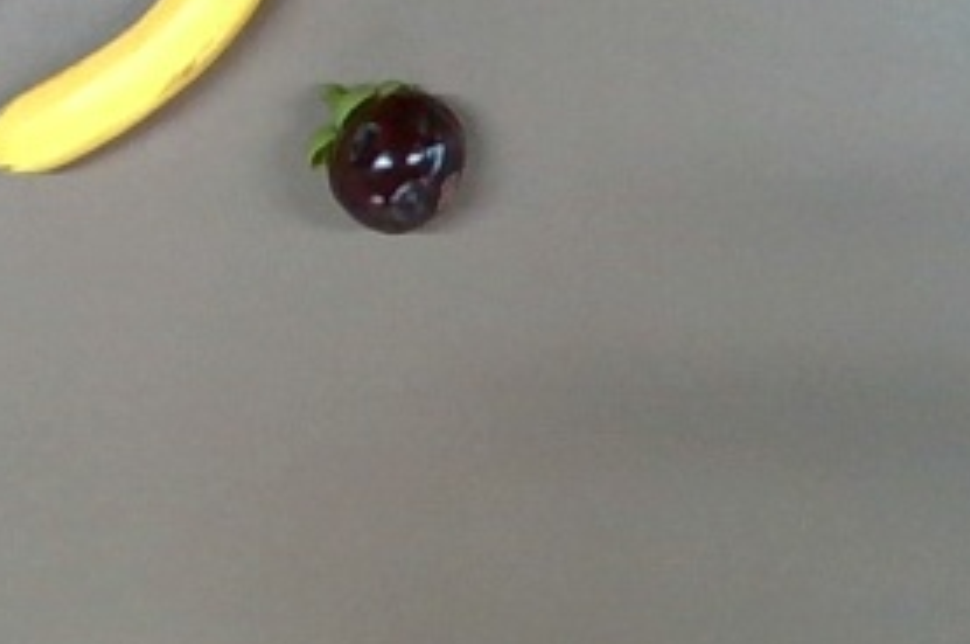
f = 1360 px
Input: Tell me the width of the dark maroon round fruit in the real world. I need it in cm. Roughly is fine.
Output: 6
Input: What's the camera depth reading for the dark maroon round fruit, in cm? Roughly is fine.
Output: 56
